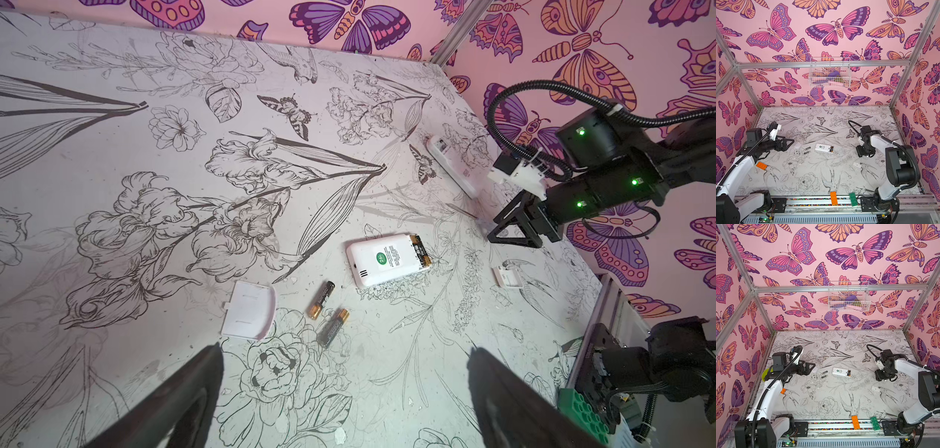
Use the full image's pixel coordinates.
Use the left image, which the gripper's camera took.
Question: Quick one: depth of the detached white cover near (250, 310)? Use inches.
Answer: about 9.7in

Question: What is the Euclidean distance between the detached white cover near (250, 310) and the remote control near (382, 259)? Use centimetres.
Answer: about 16.4cm

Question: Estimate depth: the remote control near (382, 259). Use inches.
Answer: about 12.8in

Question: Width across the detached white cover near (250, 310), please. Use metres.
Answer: about 0.047m

